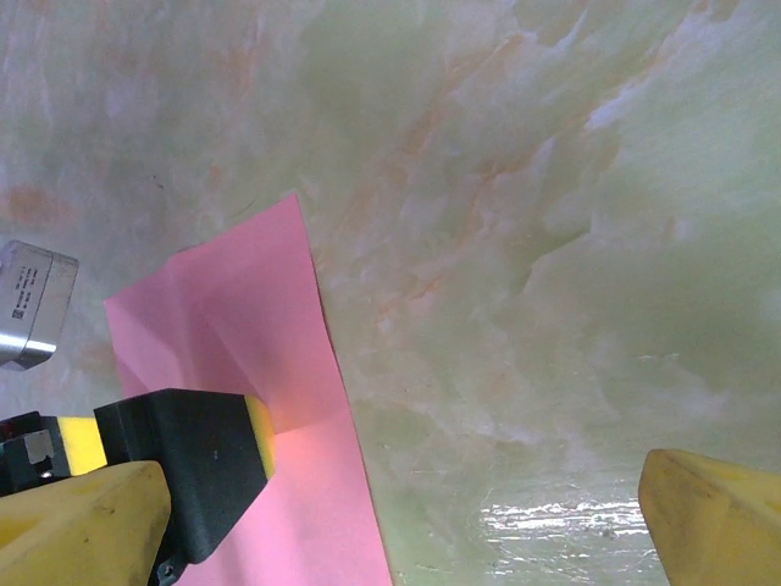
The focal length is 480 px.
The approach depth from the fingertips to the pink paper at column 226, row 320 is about 14 centimetres.
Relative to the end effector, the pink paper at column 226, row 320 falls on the left.
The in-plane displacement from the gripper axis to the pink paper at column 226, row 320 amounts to 8 centimetres left and 4 centimetres down.
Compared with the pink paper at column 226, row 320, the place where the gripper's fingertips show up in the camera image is lower.
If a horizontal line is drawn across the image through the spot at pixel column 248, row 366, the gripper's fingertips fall below it.
